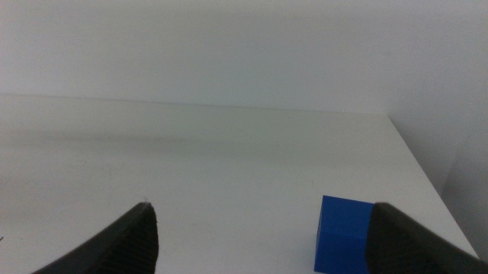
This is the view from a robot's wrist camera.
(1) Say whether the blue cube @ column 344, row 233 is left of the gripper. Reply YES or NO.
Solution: NO
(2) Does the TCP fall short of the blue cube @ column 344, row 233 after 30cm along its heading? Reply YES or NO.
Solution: NO
